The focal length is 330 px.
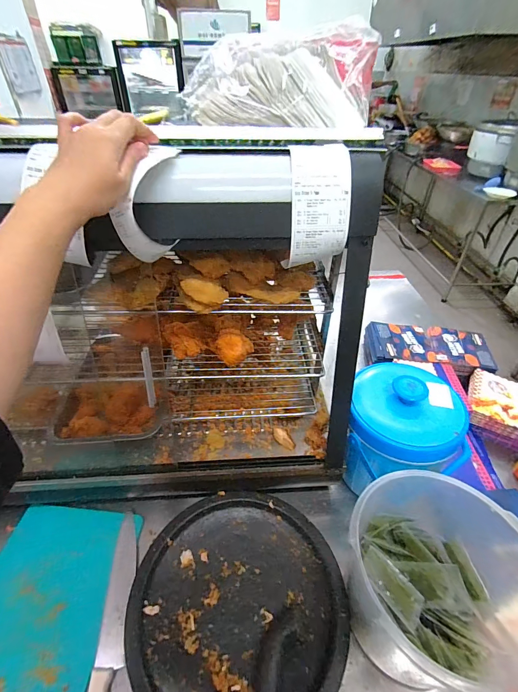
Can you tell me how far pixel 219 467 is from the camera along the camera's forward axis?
66.7cm

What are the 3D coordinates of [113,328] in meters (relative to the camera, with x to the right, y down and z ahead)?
(-0.288, -0.034, 0.661)

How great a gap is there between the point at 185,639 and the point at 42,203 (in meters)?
0.635

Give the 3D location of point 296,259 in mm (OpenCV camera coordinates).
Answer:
(55, -126, 483)

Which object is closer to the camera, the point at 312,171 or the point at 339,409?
the point at 312,171

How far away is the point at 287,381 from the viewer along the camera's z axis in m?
0.823

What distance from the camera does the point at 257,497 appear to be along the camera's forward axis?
681 millimetres

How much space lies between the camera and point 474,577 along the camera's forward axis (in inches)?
21.01

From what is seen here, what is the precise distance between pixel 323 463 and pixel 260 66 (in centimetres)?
66.5

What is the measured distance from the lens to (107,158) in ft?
1.127

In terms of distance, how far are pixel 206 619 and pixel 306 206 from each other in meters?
0.659

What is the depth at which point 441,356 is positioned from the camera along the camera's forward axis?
98.0 cm

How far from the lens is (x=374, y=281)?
5.163ft

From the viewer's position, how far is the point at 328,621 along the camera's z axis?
0.529 m

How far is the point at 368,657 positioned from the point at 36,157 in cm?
87.3

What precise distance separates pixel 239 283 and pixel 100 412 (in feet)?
1.411

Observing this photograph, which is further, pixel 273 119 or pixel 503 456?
pixel 503 456

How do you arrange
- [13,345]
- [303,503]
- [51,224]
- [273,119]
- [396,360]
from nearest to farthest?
[13,345] < [51,224] < [273,119] < [303,503] < [396,360]

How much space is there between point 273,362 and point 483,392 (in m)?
0.554

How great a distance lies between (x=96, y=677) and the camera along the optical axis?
0.505m

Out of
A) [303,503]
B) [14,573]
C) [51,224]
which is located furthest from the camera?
[303,503]

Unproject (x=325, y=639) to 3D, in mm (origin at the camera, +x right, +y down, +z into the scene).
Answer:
(102, 451, 511)

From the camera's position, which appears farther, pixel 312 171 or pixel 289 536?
pixel 289 536
